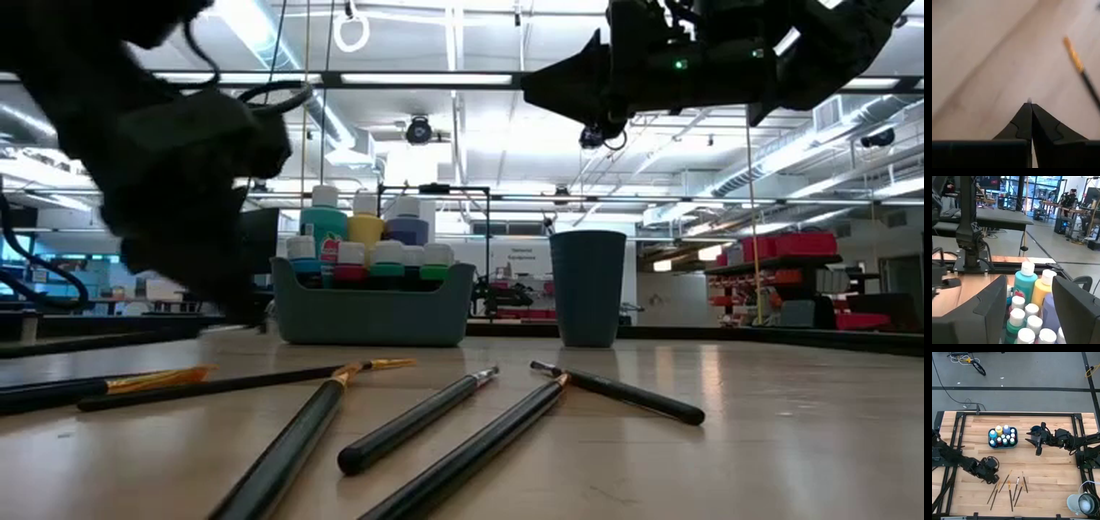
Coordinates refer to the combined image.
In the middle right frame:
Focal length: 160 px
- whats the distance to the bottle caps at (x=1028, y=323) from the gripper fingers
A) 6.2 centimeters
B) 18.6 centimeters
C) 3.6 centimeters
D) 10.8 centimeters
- B
